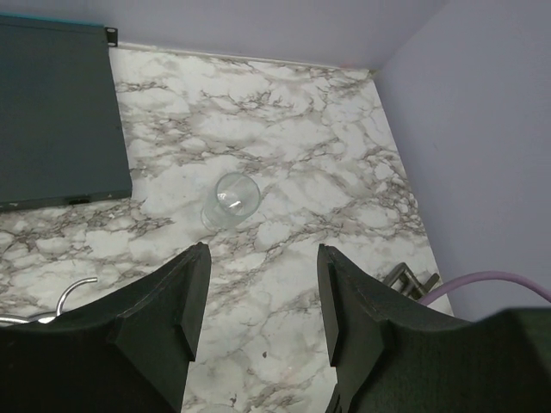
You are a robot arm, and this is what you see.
> Does the surface at [479, 113] lie beyond 150cm of the camera?
No.
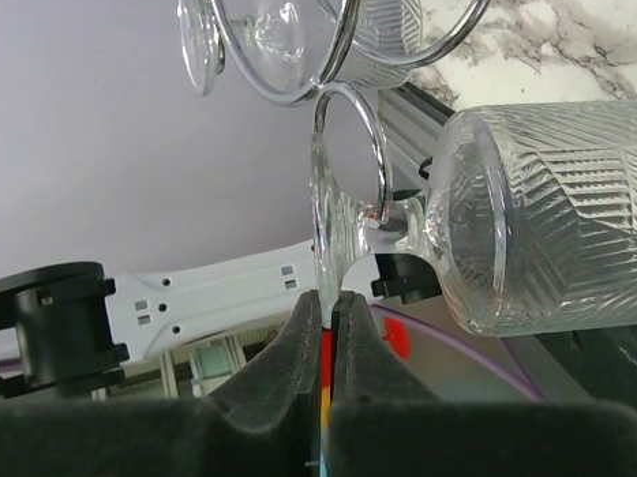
> Does the surface at [562, 187] lie beyond 8cm of the camera?
Yes.
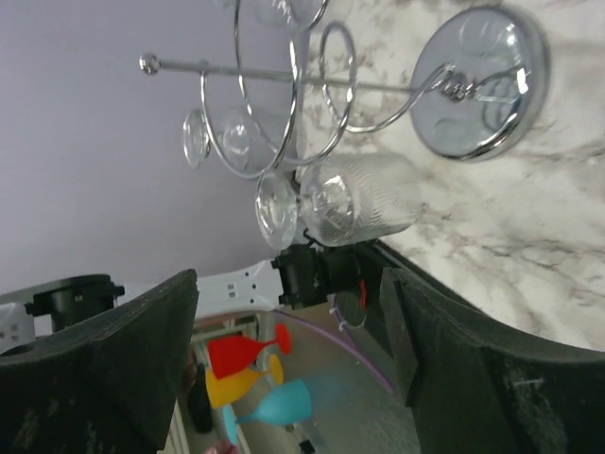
> Does the surface at [553, 77] lie beyond 53cm of the camera?
No.
